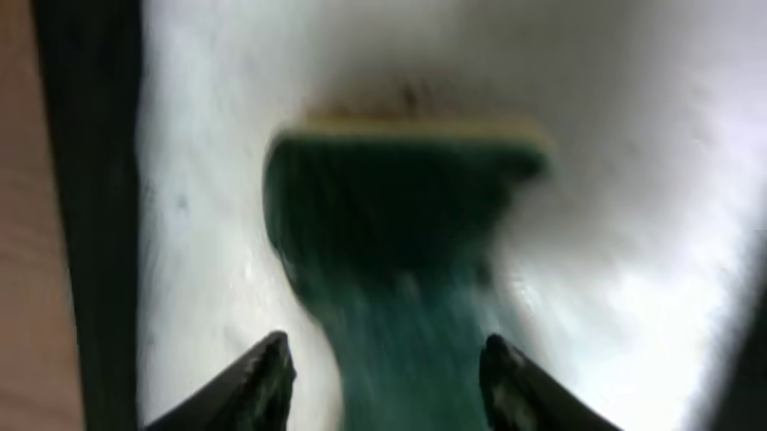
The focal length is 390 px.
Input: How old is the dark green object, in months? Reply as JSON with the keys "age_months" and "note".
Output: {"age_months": null, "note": "The photo can't show how old the object is."}
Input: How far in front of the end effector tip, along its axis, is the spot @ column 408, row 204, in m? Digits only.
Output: 0.027
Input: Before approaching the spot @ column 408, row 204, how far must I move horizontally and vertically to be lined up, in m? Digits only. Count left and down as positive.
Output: [-0.007, -0.028]
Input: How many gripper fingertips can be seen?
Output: Two gripper fingertips can be seen.
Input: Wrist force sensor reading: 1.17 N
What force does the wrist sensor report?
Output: 1.17 N
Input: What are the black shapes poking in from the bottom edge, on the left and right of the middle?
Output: The gripper's fingers
